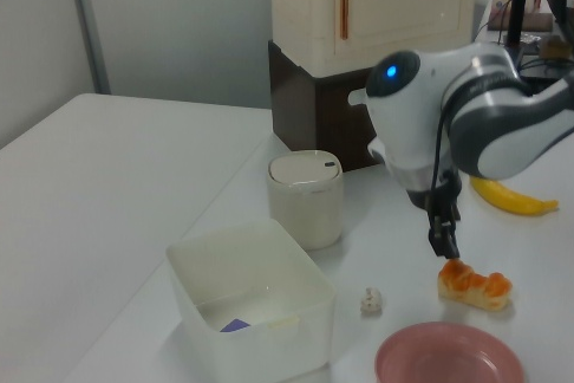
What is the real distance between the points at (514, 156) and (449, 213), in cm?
23.8
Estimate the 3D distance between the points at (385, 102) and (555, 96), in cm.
18.4
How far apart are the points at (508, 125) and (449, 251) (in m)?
0.29
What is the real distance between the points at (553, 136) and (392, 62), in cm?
20.2
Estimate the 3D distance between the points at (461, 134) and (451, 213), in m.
0.23
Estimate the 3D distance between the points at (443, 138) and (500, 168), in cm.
12.1
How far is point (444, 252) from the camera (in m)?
1.04
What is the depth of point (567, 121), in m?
0.78
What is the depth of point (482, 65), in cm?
83.2
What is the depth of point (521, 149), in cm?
78.9
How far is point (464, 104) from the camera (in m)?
0.82
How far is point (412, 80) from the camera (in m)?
0.82
